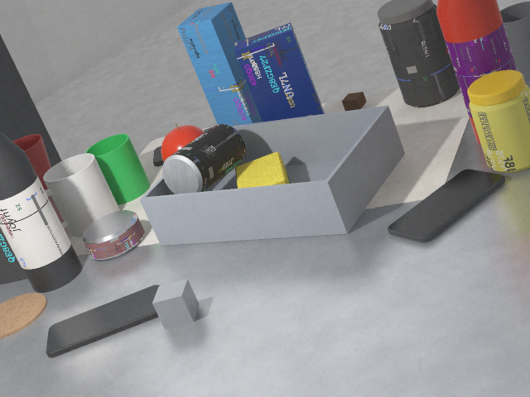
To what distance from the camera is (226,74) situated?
173.2cm

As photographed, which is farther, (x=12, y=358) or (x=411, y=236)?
(x=12, y=358)

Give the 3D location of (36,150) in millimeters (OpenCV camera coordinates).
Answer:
(-382, -80, 1929)

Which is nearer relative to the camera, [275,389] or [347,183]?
[275,389]

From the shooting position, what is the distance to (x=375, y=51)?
3.95 metres

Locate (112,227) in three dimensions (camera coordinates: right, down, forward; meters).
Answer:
(-0.215, 0.041, 1.625)

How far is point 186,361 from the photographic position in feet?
4.28

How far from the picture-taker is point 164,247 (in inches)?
62.72

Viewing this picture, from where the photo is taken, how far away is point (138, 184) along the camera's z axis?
1.78 meters

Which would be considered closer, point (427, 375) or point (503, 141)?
point (427, 375)

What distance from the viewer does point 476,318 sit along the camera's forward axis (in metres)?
1.17

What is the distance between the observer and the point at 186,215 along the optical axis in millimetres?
1546

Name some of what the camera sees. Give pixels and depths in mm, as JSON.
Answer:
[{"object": "can", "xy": [113, 235], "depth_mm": 1605}, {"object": "box", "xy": [277, 74], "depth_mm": 1659}]

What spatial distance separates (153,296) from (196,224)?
13.6 centimetres

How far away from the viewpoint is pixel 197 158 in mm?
1557

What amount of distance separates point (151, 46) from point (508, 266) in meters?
3.96

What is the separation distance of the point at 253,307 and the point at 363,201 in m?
0.22

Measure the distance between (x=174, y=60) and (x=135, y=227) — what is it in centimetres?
317.4
